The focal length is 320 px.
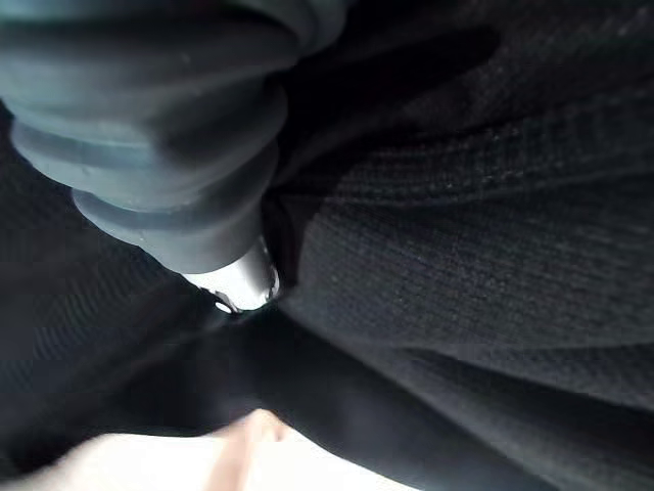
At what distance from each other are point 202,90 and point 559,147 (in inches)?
2.61

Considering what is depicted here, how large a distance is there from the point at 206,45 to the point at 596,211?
0.238 feet

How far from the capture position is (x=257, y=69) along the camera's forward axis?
54 mm

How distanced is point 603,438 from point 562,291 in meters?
0.04

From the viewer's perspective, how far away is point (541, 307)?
0.222ft

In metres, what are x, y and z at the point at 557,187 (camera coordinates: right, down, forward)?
(0.047, -0.014, 0.062)

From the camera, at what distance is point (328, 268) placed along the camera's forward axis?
71 mm

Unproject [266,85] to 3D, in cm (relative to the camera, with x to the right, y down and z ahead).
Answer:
(-1.0, -3.5, 6.3)

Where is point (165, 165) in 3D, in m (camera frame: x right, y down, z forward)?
(-0.030, -0.019, 0.064)

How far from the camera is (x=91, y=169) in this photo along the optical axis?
66mm

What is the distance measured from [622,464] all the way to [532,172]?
0.07m

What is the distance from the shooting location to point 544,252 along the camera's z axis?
0.07 m

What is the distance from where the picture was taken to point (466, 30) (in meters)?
0.07

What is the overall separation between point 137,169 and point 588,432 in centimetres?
11.3

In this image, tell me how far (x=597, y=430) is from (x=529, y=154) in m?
0.06

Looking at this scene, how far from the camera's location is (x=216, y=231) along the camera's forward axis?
2.48 inches

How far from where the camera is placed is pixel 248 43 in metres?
0.05

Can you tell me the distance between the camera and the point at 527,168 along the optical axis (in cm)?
6.4
